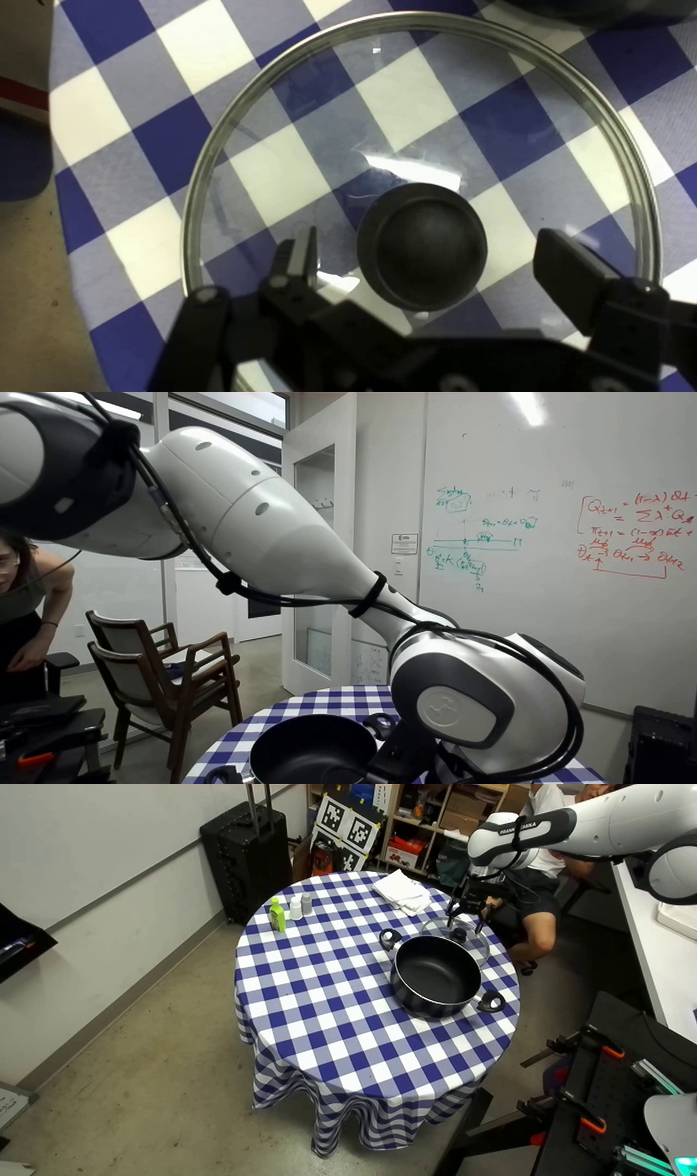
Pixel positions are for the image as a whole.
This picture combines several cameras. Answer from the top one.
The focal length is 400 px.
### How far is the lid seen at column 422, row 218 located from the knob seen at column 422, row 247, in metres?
~0.012 m

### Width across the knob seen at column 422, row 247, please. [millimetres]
~57 mm

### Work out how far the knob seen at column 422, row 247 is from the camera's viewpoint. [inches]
~6.4 in

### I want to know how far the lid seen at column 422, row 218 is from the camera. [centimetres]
~16.5 cm

